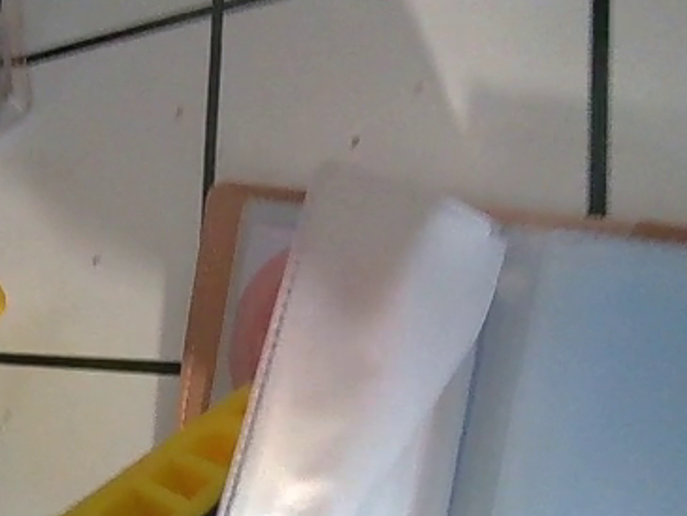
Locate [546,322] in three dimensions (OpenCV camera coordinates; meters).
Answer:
(0.041, 0.013, 0.152)

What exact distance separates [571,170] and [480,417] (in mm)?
54

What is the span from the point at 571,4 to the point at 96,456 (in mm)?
169

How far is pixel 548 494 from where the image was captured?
0.144 m

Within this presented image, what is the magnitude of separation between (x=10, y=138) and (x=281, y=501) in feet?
0.627

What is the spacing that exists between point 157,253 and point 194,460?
0.283 ft

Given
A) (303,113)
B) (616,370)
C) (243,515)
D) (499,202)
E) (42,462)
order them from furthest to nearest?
1. (42,462)
2. (303,113)
3. (499,202)
4. (616,370)
5. (243,515)

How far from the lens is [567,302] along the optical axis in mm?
152

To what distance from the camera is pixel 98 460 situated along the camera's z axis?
209 millimetres

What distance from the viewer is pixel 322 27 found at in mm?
193

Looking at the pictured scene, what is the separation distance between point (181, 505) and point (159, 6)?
154 mm

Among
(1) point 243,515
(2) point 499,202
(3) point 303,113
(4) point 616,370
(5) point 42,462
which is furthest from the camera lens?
(5) point 42,462

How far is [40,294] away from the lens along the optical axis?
0.230 meters

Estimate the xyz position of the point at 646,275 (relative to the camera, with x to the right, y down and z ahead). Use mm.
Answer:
(58, 4, 148)

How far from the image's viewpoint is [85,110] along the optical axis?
23.1cm

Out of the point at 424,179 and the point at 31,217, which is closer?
the point at 424,179

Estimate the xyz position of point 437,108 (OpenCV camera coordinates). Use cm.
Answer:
(2.1, -3.4, 17.5)

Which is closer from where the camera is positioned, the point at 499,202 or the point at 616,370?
the point at 616,370

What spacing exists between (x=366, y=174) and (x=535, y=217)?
0.137ft

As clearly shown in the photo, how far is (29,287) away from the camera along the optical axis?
0.233m

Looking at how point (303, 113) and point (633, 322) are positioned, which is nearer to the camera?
point (633, 322)

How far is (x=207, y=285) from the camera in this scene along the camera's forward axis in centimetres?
19.8

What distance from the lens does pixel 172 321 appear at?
20.3 cm
